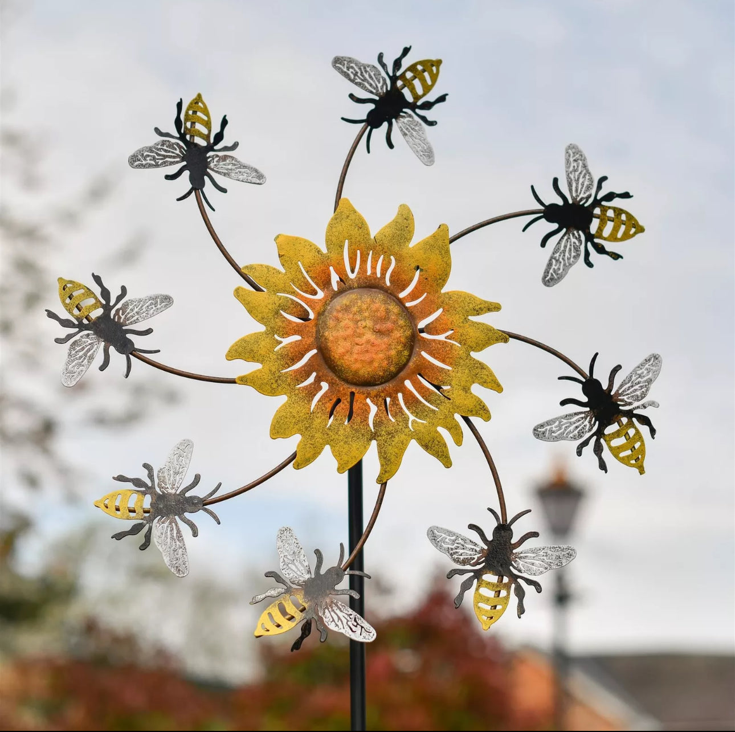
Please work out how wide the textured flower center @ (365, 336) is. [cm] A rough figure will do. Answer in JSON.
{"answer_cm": 8}
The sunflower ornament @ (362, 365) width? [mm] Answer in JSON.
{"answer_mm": 468}
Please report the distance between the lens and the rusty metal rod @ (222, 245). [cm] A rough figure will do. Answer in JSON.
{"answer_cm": 111}
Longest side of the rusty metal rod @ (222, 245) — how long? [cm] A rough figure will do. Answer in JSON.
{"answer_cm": 10}
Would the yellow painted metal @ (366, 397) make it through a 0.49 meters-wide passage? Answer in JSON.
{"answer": true}
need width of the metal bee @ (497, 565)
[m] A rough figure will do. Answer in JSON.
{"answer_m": 0.11}
